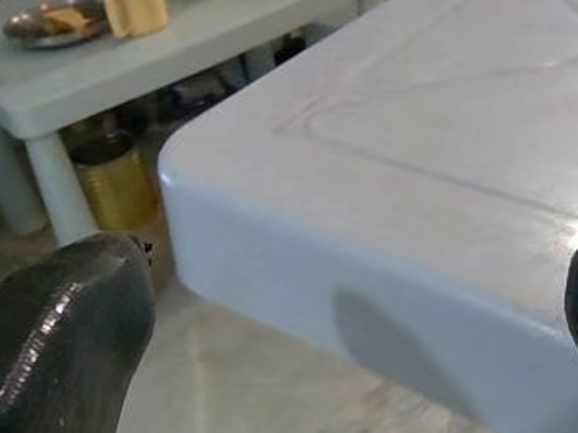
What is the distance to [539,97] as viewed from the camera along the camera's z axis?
0.669 ft

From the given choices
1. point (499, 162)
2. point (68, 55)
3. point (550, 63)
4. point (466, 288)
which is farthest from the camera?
point (68, 55)

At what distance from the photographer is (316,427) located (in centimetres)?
99.9

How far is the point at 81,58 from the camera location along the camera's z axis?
0.997m

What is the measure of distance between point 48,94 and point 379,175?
820 mm

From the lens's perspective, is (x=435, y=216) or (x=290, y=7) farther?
(x=290, y=7)

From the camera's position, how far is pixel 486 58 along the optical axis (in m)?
0.231

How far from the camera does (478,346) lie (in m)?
0.146

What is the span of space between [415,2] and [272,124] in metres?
0.116

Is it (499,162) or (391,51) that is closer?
(499,162)

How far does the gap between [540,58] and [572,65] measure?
11 millimetres

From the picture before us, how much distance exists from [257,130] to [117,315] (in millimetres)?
130

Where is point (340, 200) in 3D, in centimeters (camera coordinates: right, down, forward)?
(1.4, -0.4, 17.8)

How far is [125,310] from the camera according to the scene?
9.3 cm

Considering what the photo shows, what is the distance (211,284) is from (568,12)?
0.172m

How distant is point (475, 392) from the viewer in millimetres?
151

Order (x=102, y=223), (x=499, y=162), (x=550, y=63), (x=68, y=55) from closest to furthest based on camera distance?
(x=499, y=162) < (x=550, y=63) < (x=68, y=55) < (x=102, y=223)

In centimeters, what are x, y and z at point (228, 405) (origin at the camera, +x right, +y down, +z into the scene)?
(-9.4, 29.4, 104.6)

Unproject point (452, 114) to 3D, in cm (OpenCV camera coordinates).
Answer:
(5.0, -3.1, 20.4)

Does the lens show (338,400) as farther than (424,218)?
Yes

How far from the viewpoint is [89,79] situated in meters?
0.939

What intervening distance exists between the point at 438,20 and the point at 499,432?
0.174 m

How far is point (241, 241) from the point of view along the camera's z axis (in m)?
0.184
